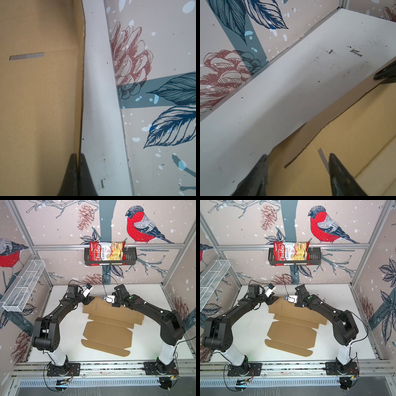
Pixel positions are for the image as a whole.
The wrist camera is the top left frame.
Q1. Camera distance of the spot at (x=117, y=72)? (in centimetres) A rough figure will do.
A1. The camera is 46 cm from the spot at (x=117, y=72).

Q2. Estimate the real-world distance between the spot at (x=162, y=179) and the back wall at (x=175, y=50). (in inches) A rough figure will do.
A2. About 15 in.

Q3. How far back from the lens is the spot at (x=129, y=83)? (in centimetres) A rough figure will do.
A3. It's about 44 cm away.

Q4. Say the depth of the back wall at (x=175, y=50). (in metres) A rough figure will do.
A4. About 0.35 m from the camera.

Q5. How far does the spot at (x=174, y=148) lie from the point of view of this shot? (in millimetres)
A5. I'd estimate 389 mm.

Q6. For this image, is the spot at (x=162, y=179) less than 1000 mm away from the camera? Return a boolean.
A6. true

